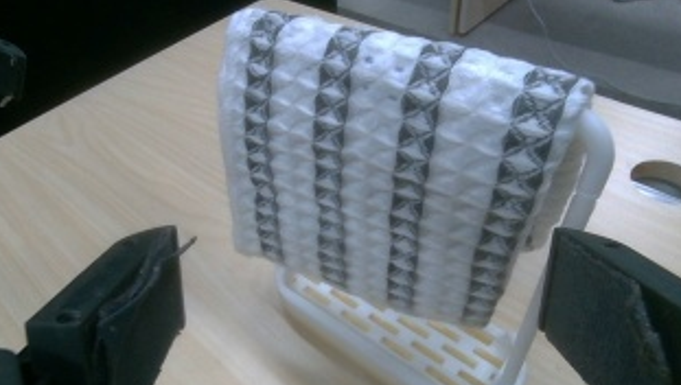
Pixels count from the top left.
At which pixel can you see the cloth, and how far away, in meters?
(401, 165), 0.174 metres
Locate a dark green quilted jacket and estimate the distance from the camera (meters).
not in frame
